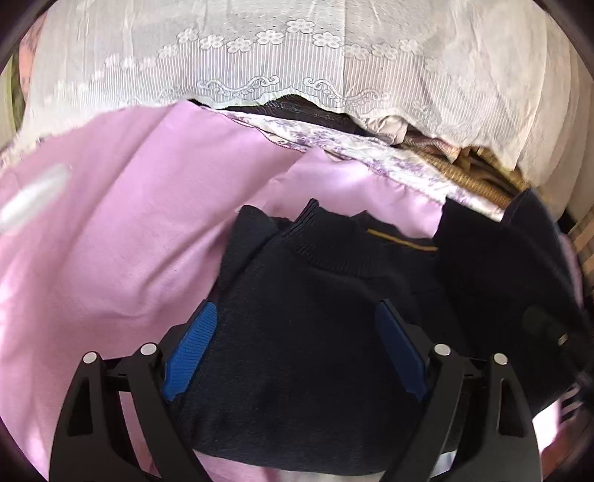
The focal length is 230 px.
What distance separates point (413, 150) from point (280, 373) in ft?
1.62

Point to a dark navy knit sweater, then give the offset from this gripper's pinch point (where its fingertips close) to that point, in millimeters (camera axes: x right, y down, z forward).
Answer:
[316, 326], offset (14, 20, 13)

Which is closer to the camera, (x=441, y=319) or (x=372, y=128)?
(x=441, y=319)

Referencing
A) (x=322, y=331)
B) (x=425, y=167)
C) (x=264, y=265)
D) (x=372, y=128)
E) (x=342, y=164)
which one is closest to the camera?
(x=322, y=331)

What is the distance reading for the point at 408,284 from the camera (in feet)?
0.57

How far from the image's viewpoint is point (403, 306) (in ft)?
0.50

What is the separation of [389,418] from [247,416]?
0.279 feet

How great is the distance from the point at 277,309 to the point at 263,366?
1.59 inches

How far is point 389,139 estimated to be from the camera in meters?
0.42

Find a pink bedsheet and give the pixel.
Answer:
(123,230)

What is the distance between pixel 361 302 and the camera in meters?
0.15

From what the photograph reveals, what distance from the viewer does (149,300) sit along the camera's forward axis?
0.13 meters

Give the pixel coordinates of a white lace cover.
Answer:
(297, 55)

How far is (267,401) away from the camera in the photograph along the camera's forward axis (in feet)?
0.34

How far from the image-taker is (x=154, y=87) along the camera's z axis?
361mm

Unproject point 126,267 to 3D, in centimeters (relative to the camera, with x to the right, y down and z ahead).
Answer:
(-12.7, 1.9, 13.7)

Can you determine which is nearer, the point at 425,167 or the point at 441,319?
the point at 441,319

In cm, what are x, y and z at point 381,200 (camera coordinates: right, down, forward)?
(10.9, -5.4, 27.2)

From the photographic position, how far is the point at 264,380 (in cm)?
11.3

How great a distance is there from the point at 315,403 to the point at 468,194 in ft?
1.33
